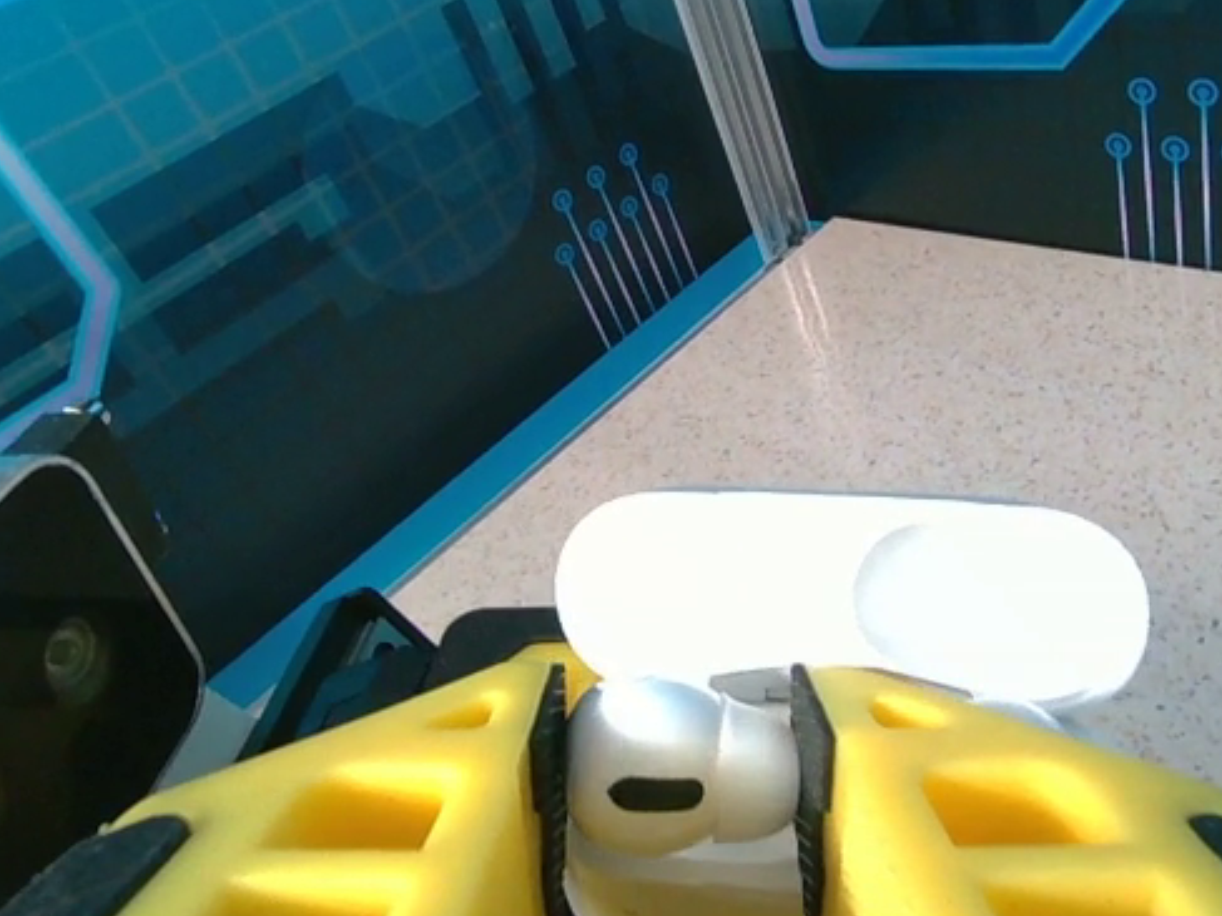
Input: how long the earbud at (676, 766) in real life
Use millimeters. Just the number.
Output: 20
Input: How much jaw opening does the earbud at (676, 766) require? Use millimeters. Just the number.
Output: 13
Input: The earbud at (676, 766) is how far from the camera? Use millimeters. Just the number.
Output: 82
